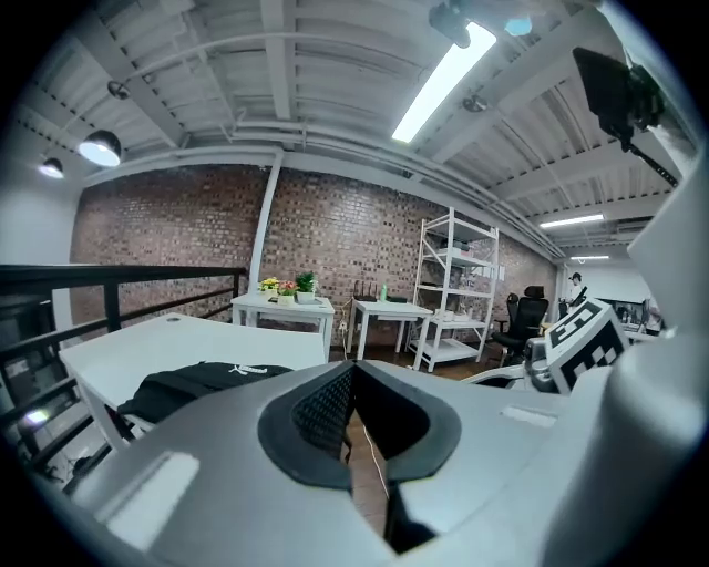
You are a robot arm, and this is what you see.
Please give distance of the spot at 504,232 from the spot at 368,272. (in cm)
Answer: 324.3
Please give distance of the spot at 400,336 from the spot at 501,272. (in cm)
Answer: 269.8
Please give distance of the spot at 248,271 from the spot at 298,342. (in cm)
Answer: 168.5
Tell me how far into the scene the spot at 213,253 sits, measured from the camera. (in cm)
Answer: 172.7
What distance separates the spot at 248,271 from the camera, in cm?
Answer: 185.9
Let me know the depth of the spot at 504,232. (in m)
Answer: 2.831
